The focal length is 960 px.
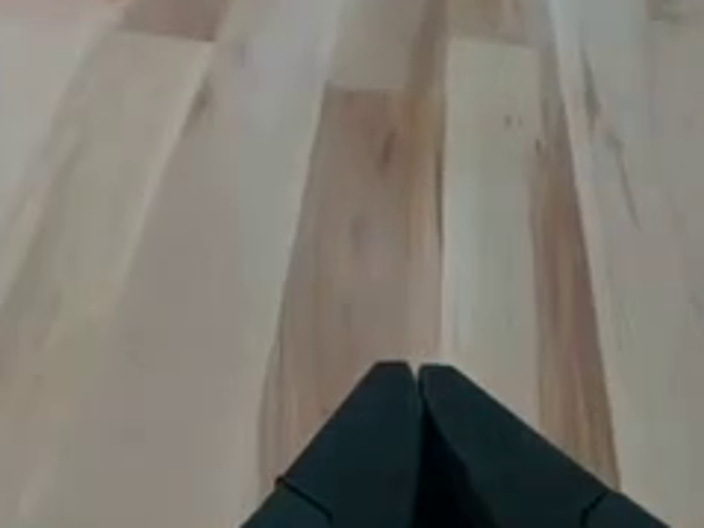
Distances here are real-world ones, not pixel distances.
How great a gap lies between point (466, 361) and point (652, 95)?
166mm

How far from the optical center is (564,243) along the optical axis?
295mm

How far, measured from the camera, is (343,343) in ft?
0.84

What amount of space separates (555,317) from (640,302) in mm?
28

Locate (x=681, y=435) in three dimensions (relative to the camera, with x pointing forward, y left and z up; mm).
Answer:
(243, -84, -43)

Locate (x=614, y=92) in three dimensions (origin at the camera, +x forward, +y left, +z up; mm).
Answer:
(364, -100, 65)

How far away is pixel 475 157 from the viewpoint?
12.74 inches

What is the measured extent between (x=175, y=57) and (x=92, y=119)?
49 millimetres

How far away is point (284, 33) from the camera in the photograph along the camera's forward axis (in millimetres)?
371

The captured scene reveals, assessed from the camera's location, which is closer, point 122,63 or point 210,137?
point 210,137

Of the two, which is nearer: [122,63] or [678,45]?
[122,63]

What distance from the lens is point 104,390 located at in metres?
0.23

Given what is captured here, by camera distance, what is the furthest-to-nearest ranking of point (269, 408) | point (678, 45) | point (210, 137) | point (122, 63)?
point (678, 45)
point (122, 63)
point (210, 137)
point (269, 408)

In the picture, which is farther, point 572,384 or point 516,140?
point 516,140

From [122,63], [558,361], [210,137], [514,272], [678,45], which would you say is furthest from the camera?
[678,45]

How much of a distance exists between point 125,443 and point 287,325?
0.06 meters

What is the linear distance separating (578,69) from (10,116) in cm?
21.3

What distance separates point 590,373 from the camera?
0.839 feet

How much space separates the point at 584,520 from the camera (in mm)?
69

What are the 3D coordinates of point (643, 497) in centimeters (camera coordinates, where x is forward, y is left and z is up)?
(22.8, -6.9, -5.5)

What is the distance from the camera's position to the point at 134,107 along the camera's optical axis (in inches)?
12.79

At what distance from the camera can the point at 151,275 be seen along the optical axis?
0.27m

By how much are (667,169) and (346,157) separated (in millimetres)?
112
